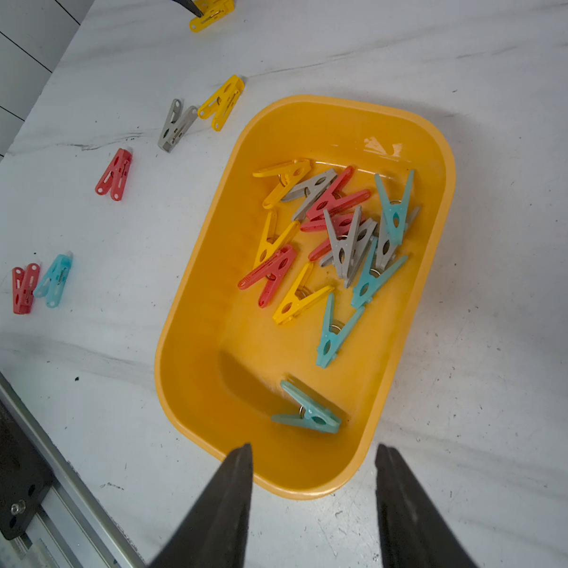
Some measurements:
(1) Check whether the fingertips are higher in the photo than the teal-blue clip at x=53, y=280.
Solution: no
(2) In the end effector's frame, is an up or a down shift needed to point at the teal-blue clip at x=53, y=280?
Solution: down
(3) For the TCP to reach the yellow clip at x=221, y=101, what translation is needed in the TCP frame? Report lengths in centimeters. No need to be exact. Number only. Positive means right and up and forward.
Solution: [-10, 10, 32]
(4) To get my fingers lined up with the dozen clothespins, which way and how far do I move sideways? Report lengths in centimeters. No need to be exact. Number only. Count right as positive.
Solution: 2
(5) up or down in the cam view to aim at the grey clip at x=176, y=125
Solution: up
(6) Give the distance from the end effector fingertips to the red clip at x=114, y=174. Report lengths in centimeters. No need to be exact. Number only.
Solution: 39
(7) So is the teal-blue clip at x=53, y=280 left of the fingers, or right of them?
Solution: left
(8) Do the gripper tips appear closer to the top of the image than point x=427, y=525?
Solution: yes
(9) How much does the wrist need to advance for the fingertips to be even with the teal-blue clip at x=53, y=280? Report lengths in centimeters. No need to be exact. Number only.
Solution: 26
